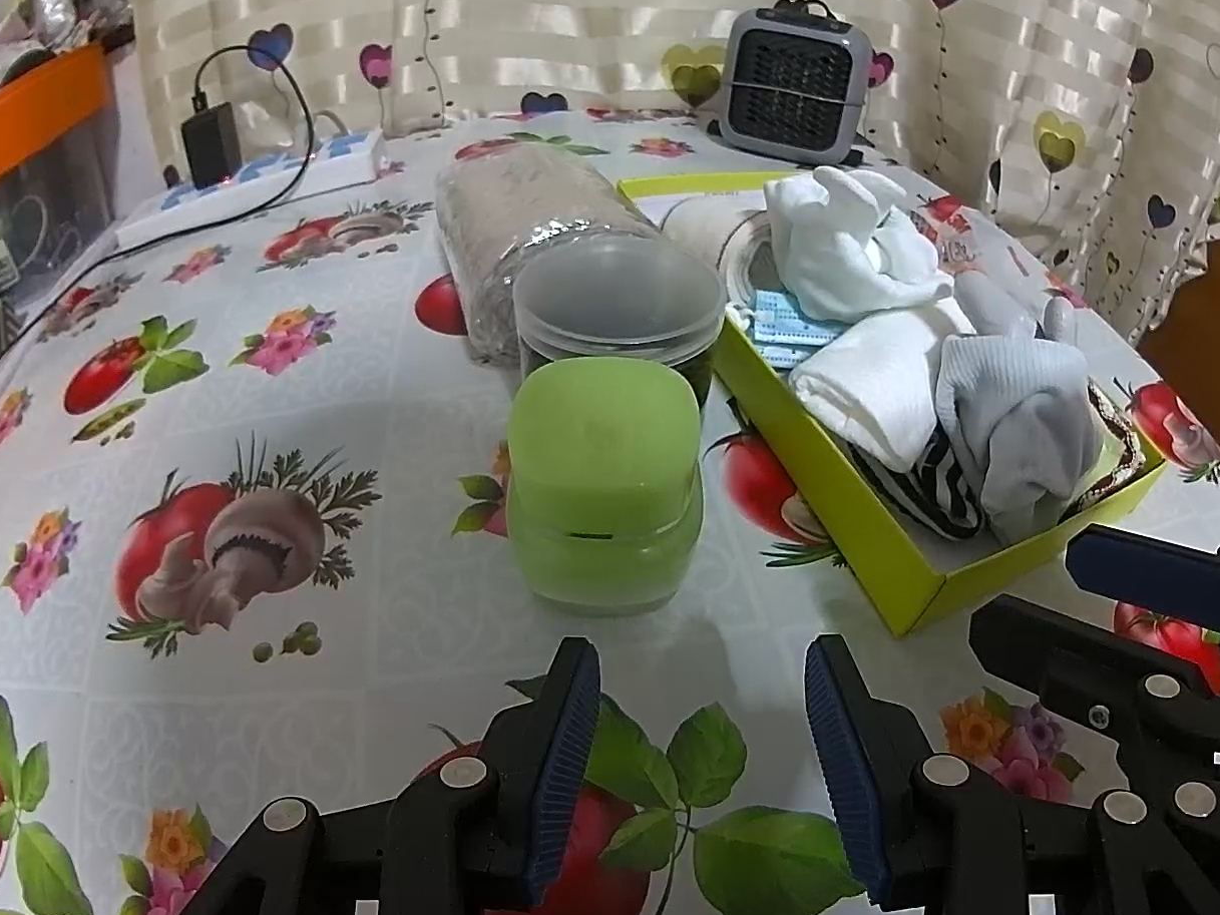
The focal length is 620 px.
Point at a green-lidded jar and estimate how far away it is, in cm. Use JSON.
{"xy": [606, 494], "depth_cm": 13.8}
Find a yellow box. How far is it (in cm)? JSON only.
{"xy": [890, 566], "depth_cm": 17.7}
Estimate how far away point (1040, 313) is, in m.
0.254
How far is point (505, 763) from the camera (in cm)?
8.2
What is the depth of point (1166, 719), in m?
0.073
